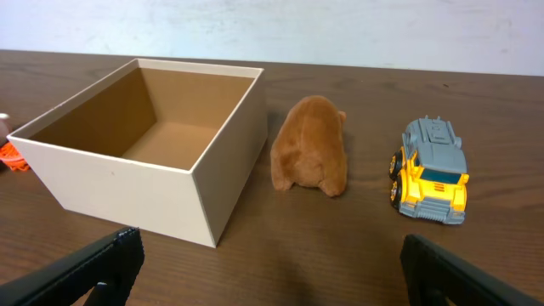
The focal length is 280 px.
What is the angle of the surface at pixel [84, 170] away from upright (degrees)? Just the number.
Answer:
1
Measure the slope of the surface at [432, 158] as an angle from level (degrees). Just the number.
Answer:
6
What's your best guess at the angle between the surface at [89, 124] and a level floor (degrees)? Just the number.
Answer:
89
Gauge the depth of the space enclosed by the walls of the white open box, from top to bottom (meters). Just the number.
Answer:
0.106
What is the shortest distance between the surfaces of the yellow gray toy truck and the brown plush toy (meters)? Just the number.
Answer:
0.046
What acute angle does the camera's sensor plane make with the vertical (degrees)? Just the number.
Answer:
40
